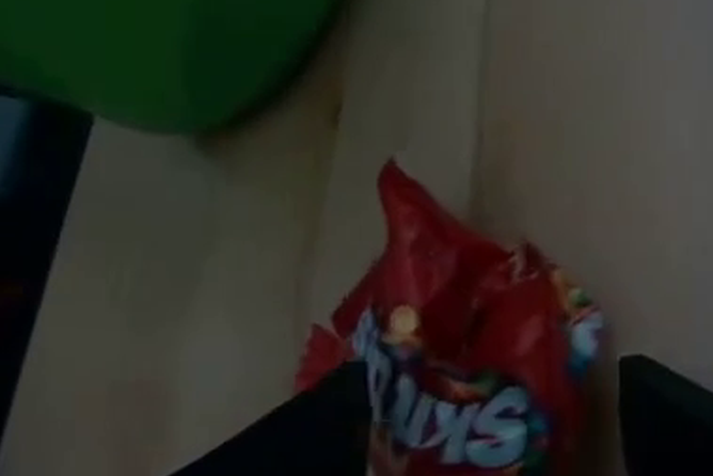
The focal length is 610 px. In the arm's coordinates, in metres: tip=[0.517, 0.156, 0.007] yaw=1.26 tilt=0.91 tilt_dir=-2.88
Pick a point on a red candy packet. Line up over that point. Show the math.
Red candy packet: pixel (467, 324)
Where the gripper would land: (500, 385)
Offset right in the picture ≈ 0.002 m
Offset up in the picture ≈ 0.008 m
Picture right, in the arm's axes = (cos(yaw), sin(yaw)) = (cos(1.26), sin(1.26)) = (0.306, 0.952)
Picture up, in the arm's axes = (-sin(yaw), cos(yaw)) = (-0.952, 0.306)
Move = offset right × picture right + offset up × picture up = 0.002 × (0.306, 0.952) + 0.008 × (-0.952, 0.306) = (-0.007, 0.004) m
Goal = tip + move = (0.517, 0.156) + (-0.007, 0.004) = (0.510, 0.160) m
Length of the move = √((-0.007)² + 0.004²) = 0.008 m
Lined up to begin with (within 0.02 m)? 0.008 < 0.02, so yes
